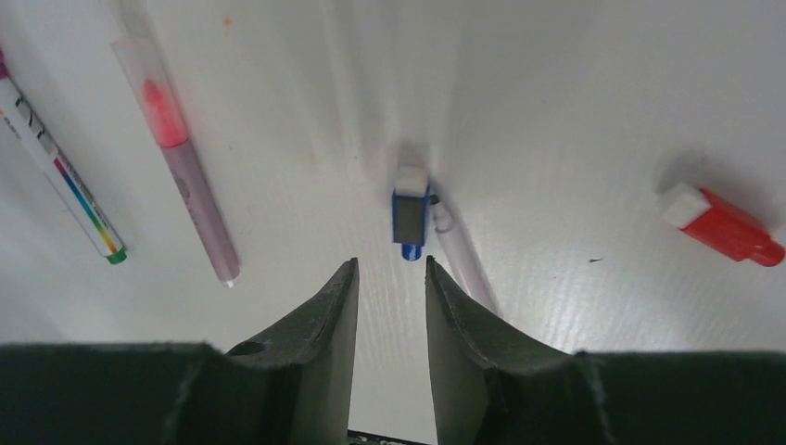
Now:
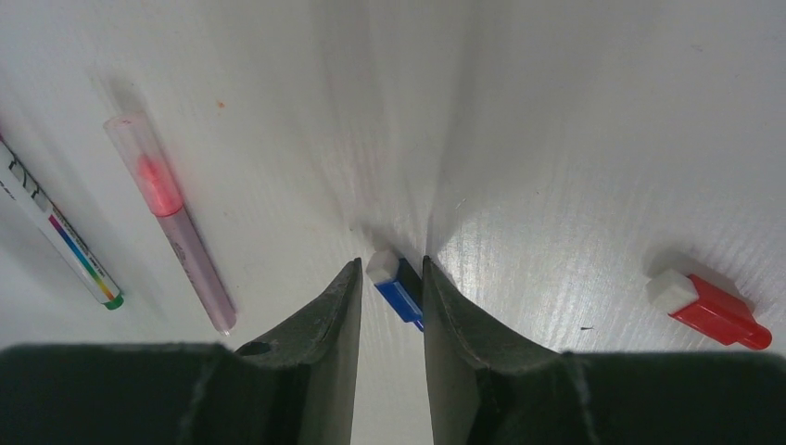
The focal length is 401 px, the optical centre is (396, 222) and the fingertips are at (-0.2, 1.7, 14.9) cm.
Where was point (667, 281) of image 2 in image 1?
[678, 193]
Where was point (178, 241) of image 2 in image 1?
[182, 176]
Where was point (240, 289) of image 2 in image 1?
[243, 236]
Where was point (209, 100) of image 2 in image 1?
[215, 16]
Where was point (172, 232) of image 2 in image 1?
[177, 166]
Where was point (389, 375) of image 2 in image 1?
[395, 330]
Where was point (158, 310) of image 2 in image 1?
[161, 263]
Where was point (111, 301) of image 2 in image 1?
[114, 255]
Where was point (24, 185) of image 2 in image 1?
[30, 125]
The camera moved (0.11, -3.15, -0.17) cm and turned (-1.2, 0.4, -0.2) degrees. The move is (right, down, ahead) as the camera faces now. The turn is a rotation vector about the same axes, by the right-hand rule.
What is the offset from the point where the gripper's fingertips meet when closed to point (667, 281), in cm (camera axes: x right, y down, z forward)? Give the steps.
Match in image 1: (678, 193)
Lens distortion: small
Without the rotation = (678, 193) rotated by (1.2, -0.4, 0.2) degrees = (674, 186)
Shift in y = 186 - 281 = -95 px
Pixels from centre = 186 - 222 = -36 px
Depth = (focal length * move down - pixels from centre * move ahead) / shift = (401 * (-3.15) - (-36) * (-0.17)) / (-95) = (-1263.15 - 6.12) / (-95) = -1269.27 / (-95) = 13.4 cm
Right of the camera = (x - centre x) * depth / focal length = (667 - 396) * 13.4 / 401 = 9.1 cm
Down from the camera = (y - centre y) * depth / focal length = (281 - 222) * 13.4 / 401 = 2.0 cm
Offset = (right, down, depth) - fingertips = (9.1, 2.0, 13.4) - (-0.2, 1.7, 14.9) = (9.3, 0.3, -1.5) cm
Between the fingers? no
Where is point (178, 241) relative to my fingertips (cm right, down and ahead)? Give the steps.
Match in image 1: (182, 176)
Lens distortion: small
Without the rotation = (182, 176) rotated by (1.2, -0.4, 0.2) degrees = (178, 167)
Shift in y = 167 - 241 = -74 px
Pixels from centre = 167 - 222 = -55 px
Depth = (focal length * move down - pixels from centre * move ahead) / shift = (401 * (-3.15) - (-55) * (-0.17)) / (-74) = (-1263.15 - 9.35) / (-74) = -1272.5 / (-74) = 17.2 cm
Right of the camera = (x - centre x) * depth / focal length = (178 - 396) * 17.2 / 401 = -9.4 cm
Down from the camera = (y - centre y) * depth / focal length = (241 - 222) * 17.2 / 401 = 0.8 cm
Offset = (right, down, depth) - fingertips = (-9.4, 0.8, 17.2) - (-0.2, 1.7, 14.9) = (-9.2, -0.9, 2.3) cm
Between the fingers? no
